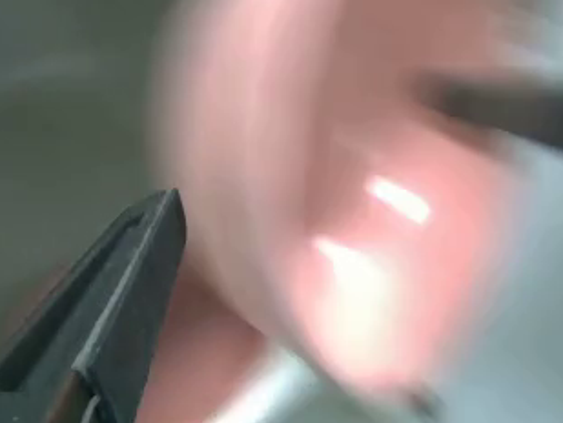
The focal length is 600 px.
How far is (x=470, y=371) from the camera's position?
0.52m

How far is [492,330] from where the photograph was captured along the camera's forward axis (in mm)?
484

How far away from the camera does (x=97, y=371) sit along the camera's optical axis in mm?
88

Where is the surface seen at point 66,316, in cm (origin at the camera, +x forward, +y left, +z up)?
(9.6, 3.2, -1.6)

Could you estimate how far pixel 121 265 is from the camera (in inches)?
4.19

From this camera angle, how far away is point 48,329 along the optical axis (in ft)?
0.31

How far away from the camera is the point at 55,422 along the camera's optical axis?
79mm

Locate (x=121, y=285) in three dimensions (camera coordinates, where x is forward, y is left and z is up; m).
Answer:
(0.102, 0.026, -0.012)

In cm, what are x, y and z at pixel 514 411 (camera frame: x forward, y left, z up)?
(51.5, -21.0, -18.1)

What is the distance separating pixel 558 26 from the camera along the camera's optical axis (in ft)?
1.11

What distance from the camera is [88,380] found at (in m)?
0.09

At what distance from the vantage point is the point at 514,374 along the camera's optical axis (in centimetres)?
49.4
